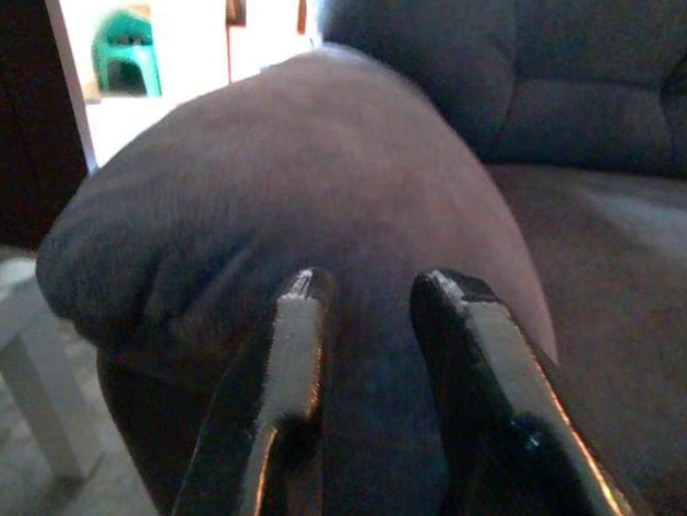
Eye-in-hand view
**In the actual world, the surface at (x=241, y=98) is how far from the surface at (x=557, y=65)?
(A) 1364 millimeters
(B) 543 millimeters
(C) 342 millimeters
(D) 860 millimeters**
B

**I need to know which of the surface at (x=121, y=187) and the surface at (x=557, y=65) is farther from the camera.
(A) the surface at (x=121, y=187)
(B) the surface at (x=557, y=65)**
B

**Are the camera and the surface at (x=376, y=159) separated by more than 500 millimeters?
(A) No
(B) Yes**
A

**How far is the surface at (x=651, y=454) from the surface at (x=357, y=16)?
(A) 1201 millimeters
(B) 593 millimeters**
B

